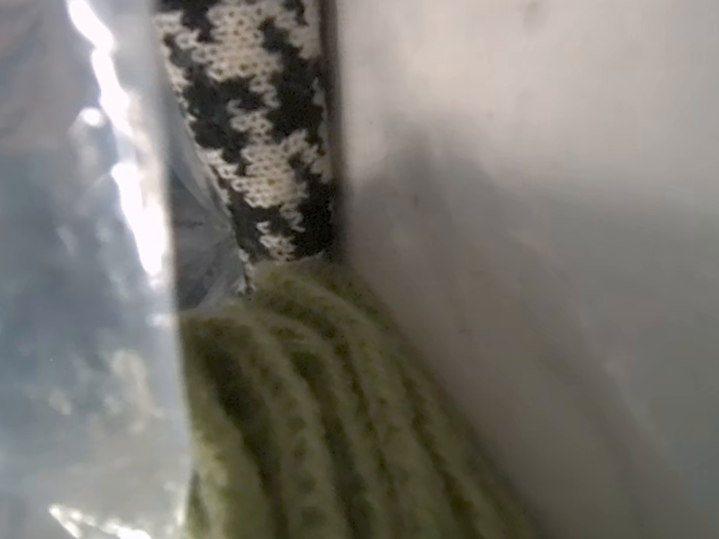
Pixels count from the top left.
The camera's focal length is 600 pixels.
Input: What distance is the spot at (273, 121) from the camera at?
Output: About 4.9 in.
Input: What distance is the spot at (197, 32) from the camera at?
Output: About 4.5 in.
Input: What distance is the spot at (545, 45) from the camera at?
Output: About 2.5 in.
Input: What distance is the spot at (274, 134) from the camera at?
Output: About 4.9 in.
